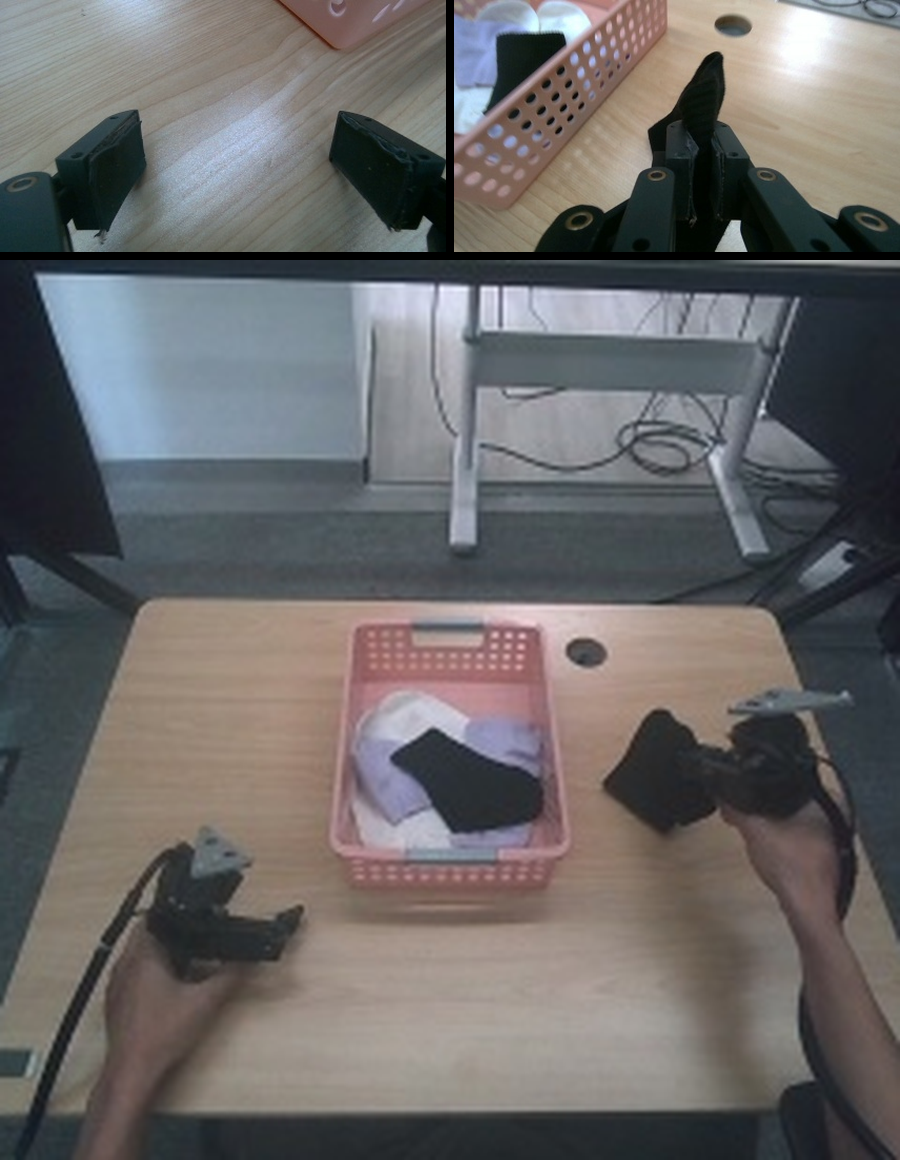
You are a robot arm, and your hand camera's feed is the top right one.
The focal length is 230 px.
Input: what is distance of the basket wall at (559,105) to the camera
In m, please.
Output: 0.188 m.
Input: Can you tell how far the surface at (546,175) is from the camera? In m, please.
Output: 0.203 m.
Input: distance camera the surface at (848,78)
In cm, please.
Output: 25.3 cm.
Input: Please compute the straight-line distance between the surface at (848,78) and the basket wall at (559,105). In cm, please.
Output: 29.7 cm.
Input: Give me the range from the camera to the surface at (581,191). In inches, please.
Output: 7.7 in.
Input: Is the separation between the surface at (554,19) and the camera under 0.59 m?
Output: Yes.
